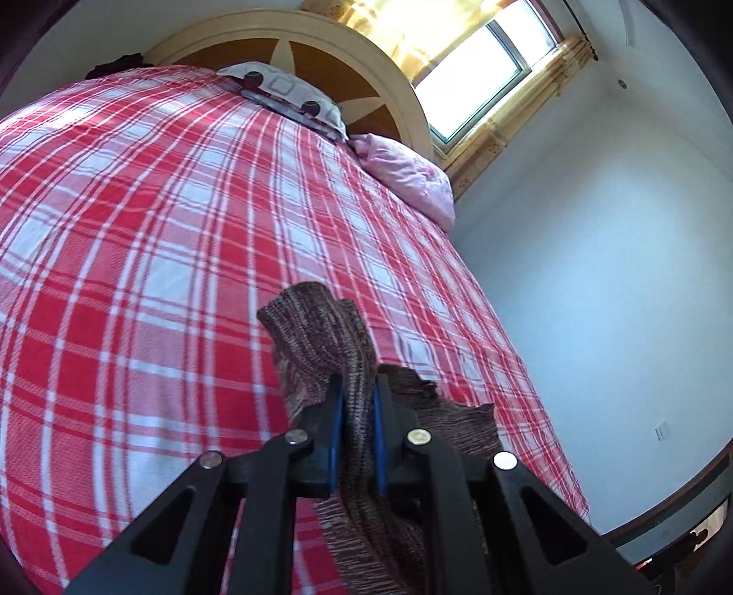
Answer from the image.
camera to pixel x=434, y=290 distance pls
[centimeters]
63.2 centimeters
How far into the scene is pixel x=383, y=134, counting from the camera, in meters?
1.348 meters
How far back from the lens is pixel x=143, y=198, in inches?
9.1 inches
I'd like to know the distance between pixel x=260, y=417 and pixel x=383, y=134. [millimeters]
1590 millimeters
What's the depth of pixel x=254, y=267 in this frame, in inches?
11.3 inches
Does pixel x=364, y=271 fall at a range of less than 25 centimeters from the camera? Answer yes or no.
no
